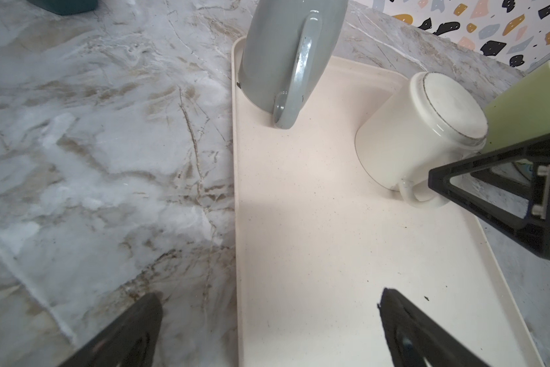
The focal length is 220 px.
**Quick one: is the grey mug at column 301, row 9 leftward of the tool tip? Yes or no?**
No.

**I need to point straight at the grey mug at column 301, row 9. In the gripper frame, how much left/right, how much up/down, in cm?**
Right: 2.0 centimeters; up: 11.6 centimeters.

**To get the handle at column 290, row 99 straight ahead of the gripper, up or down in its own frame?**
Up.

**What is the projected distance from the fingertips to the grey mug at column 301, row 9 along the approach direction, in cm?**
12.6 centimeters.

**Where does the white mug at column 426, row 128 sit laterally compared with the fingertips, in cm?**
Right: 12.6 centimeters.

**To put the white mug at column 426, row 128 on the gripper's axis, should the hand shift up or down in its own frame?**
Up.

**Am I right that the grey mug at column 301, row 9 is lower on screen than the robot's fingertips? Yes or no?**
No.

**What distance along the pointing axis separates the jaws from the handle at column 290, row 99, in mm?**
121 millimeters.

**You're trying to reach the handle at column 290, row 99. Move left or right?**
Right.

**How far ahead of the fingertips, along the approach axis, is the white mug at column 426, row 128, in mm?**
116 millimeters.

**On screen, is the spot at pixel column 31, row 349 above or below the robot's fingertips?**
Below.

